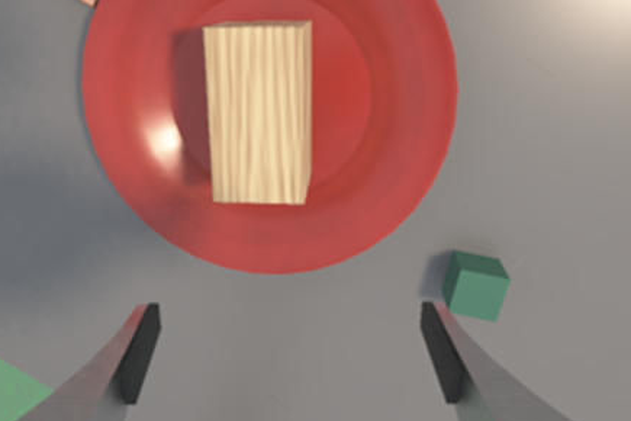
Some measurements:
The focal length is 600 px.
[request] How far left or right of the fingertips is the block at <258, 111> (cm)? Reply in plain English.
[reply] Laterally, the block at <258, 111> lies away from the gripper tips by 1.2 cm to the left.
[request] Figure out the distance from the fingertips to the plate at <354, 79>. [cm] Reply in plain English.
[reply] The straight-line distance between the gripper tips and the plate at <354, 79> is 17.1 cm.
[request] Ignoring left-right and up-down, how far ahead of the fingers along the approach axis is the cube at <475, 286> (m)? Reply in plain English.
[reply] The forward distance from the fingertips along the gripper's axis to the cube at <475, 286> is 0.134 m.
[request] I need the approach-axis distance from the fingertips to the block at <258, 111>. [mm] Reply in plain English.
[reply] The forward distance from the fingertips along the gripper's axis to the block at <258, 111> is 120 mm.
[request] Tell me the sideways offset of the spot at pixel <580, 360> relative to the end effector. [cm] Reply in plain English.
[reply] Compared with the fingertips, the spot at pixel <580, 360> sits off to the side by 15.9 cm to the right.
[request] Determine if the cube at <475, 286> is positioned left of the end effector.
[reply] no
